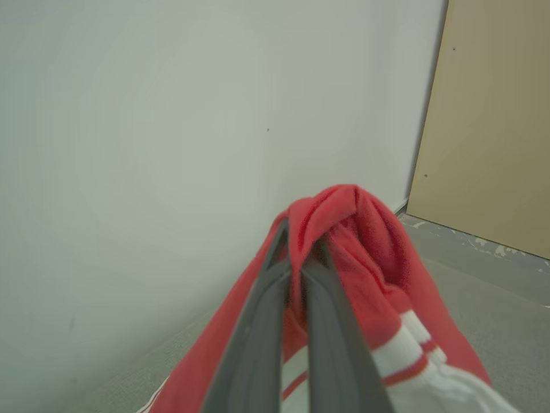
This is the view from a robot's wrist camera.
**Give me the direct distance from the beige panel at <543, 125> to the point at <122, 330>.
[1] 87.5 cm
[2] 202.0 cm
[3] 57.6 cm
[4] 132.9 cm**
[4]

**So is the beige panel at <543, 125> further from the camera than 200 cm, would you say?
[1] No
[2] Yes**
[1]

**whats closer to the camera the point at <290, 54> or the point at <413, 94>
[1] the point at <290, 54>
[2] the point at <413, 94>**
[1]

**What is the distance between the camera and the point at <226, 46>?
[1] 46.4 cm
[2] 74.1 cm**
[1]

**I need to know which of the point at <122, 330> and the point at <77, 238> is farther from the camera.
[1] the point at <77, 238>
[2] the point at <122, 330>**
[2]

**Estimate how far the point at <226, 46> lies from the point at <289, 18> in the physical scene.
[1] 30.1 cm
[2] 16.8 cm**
[2]

